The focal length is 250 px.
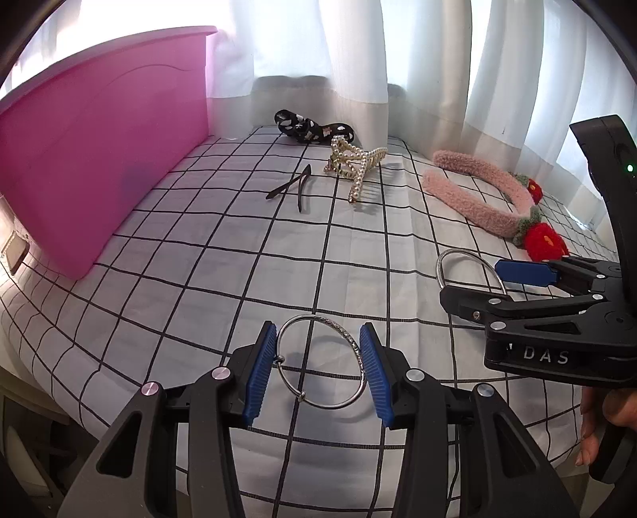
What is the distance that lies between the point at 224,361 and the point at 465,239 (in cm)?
22.1

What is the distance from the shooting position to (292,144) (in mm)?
297

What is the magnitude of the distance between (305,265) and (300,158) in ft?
0.53

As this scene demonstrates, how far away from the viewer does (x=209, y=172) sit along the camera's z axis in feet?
0.82

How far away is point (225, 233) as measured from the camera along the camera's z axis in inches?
7.39

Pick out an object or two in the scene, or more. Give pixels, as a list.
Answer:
- thin silver bangle (348, 335)
- pink bin (99, 139)

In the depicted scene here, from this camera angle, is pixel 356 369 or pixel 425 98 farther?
pixel 425 98

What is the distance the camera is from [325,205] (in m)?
0.21

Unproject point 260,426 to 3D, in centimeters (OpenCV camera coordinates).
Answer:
(-3.0, 8.2, 10.4)

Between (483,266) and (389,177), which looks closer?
(483,266)

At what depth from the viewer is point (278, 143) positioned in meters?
0.30

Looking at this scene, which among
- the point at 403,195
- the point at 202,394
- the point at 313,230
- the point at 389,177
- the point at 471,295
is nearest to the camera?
the point at 202,394

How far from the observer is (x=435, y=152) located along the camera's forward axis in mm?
279

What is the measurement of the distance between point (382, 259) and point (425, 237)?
0.05 meters

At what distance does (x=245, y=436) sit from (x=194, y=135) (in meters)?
0.36

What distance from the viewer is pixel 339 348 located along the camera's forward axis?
0.440ft

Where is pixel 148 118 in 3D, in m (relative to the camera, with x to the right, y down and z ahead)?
(-0.182, -0.159, 0.175)

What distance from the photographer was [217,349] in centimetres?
12.9
